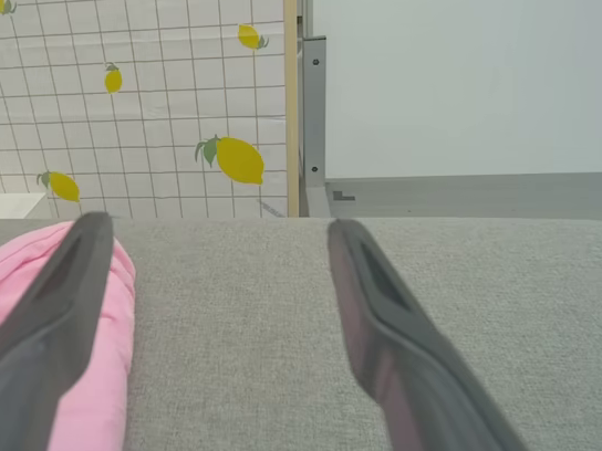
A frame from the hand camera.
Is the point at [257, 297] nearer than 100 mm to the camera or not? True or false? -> False
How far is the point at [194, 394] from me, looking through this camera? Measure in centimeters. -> 28.0 cm
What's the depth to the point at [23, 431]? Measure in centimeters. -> 6.7 cm
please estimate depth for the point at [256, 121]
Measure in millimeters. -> 893 mm
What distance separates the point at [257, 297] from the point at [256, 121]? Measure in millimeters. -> 586 mm
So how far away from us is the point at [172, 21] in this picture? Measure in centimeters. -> 81.1 cm
